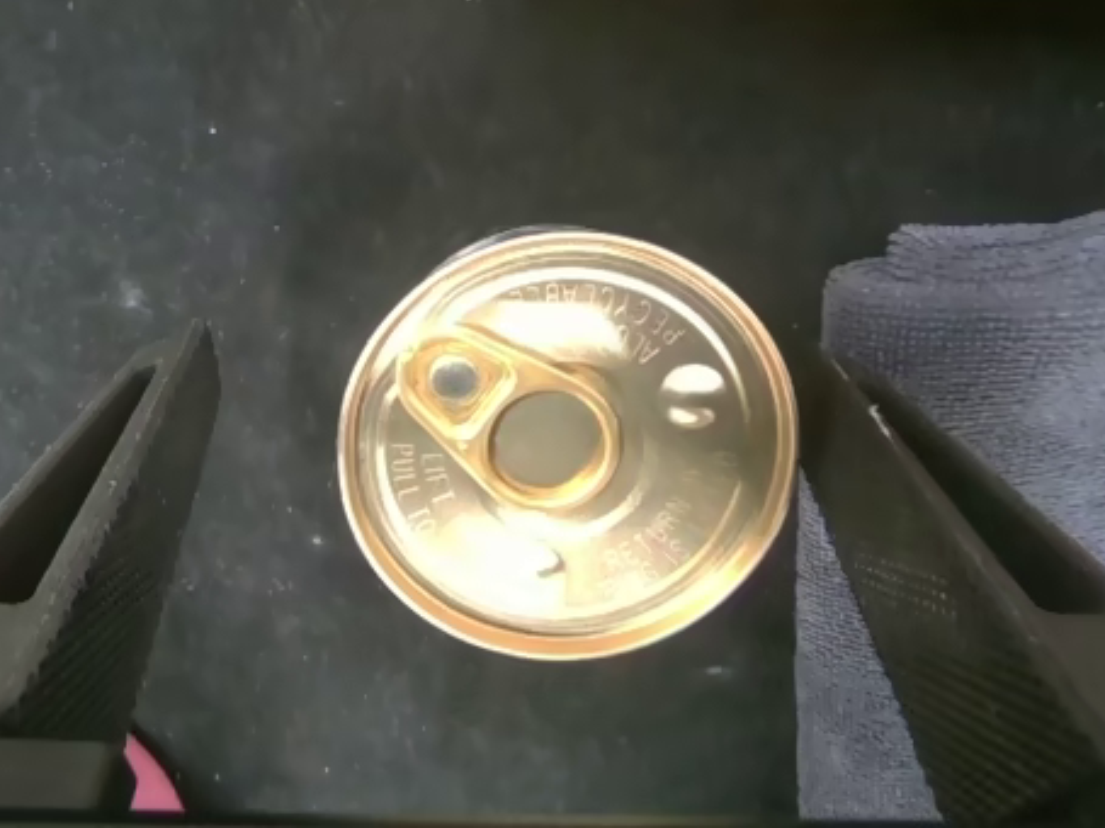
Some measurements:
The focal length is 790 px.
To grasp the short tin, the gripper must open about sixty-five millimetres.
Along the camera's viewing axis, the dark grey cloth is one hundred nineteen millimetres out.
